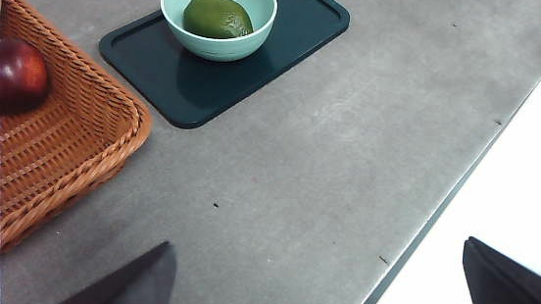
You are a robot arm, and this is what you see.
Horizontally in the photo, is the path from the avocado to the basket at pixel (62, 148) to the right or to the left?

Left.

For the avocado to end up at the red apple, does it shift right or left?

Left.

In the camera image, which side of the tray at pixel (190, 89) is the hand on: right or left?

Right.

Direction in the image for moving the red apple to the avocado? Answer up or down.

Up.

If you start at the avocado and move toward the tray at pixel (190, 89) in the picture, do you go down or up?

Down.

